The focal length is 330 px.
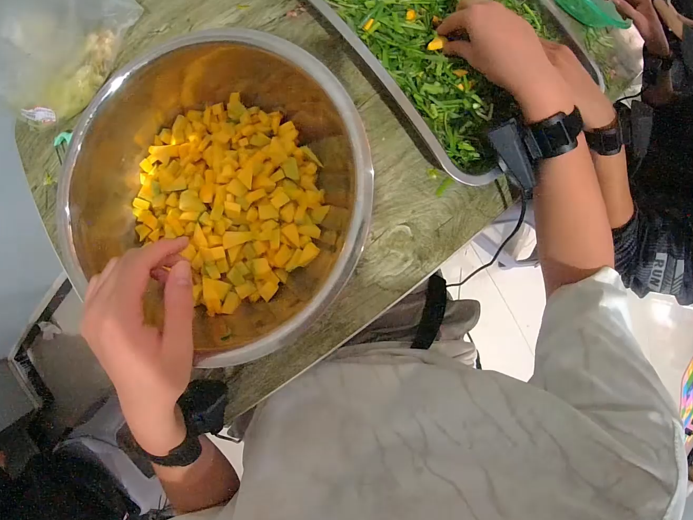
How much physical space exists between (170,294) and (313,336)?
17.7cm

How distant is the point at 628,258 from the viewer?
12.85 inches

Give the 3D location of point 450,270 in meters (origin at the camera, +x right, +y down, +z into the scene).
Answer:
(0.384, 0.037, 1.153)

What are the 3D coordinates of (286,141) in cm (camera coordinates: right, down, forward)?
(-5.8, -11.6, 30.0)

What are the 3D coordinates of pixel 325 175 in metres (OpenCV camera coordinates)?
(-0.021, -0.085, 0.317)

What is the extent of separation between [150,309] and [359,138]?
0.192 m

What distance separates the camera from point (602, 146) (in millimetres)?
266

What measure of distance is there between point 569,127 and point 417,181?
0.175 m

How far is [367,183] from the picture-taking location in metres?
0.229

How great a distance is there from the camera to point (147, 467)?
255 millimetres

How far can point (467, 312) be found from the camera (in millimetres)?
427

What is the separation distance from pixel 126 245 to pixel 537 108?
0.437 meters

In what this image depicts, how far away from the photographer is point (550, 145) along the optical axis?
0.242 meters

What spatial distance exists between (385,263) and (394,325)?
0.389 ft

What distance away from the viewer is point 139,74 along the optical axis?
29.3 cm

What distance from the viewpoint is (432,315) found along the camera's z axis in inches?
16.63

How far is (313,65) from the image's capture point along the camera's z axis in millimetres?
214
